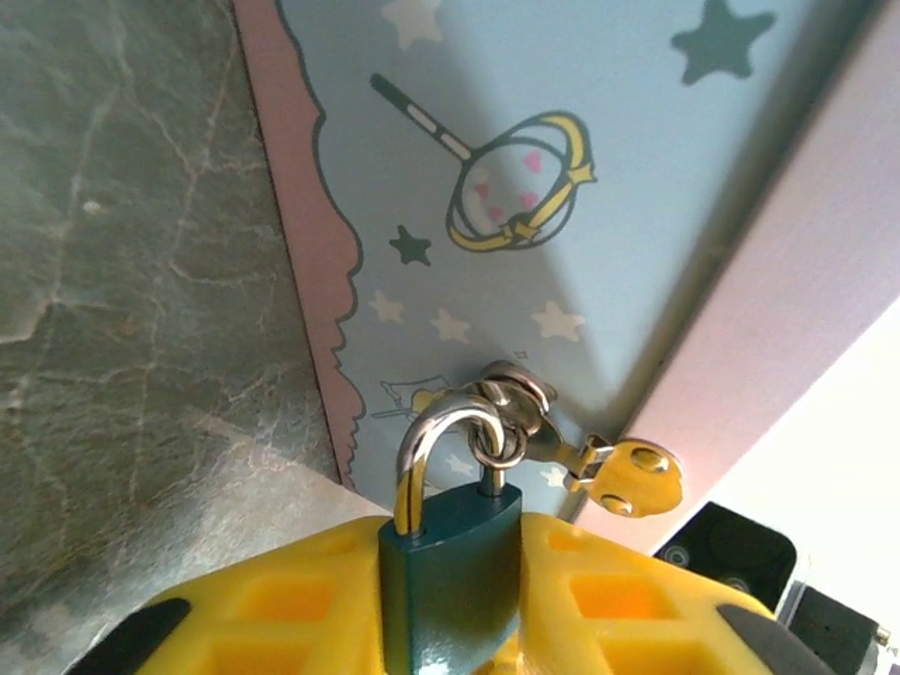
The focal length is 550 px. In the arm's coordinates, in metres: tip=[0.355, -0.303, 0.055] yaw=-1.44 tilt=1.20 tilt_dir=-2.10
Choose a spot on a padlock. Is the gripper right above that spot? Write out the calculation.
Padlock: pixel (450, 577)
Spot straight below the gripper: (248, 440)
Gap right in the picture ≈ -0.006 m (measured in the arm's xy plane; from this camera angle, the point appears right of the landing spot)
Gap up in the picture ≈ 0.011 m (measured in the arm's xy plane; from this camera angle, the point appears below the landing spot)
Picture right, in the arm's axes = (cos(yaw), sin(yaw)) = (cos(-1.44), sin(-1.44)) = (0.130, -0.991)
Picture up, in the arm's axes = (-sin(yaw), cos(yaw)) = (0.991, 0.130)
Move = gap right × picture right + gap up × picture up = -0.006 × (0.130, -0.991) + 0.011 × (0.991, 0.130) = (0.010, 0.007) m
Goal = tip + move = (0.355, -0.303) + (0.010, 0.007) = (0.365, -0.296) m
Length of the move = √(0.010² + 0.007²) = 0.012 m
Lined up (within 0.02 m)? 0.012 < 0.02, so yes
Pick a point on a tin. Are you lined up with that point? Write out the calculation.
Tin: pixel (605, 184)
Spot straight below the gripper: (248, 440)
Gap right in the picture ≈ 0.032 m
Gap up in the picture ≈ 0.054 m
Picture right, in the arm's axes = (cos(yaw), sin(yaw)) = (cos(-1.44), sin(-1.44)) = (0.130, -0.991)
Picture up, in the arm's axes = (-sin(yaw), cos(yaw)) = (0.991, 0.130)
Move = gap right × picture right + gap up × picture up = 0.032 × (0.130, -0.991) + 0.054 × (0.991, 0.130) = (0.058, -0.025) m
Goal = tip + move = (0.355, -0.303) + (0.058, -0.025) = (0.413, -0.328) m
Length of the move = √(0.058² + (-0.025)²) = 0.063 m
Lined up (within 0.02 m)? 0.063 ≥ 0.02, so no
